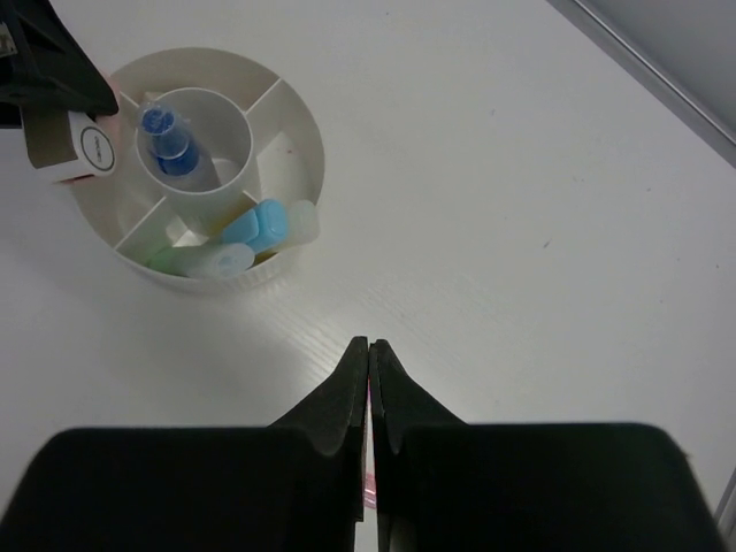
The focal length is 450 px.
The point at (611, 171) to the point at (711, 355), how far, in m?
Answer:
0.200 metres
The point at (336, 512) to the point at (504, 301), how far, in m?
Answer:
0.355 metres
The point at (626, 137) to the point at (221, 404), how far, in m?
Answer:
0.445 metres
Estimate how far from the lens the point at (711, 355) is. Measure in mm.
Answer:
426 millimetres
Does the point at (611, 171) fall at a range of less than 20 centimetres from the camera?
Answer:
no
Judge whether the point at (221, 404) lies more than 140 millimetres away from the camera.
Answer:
yes
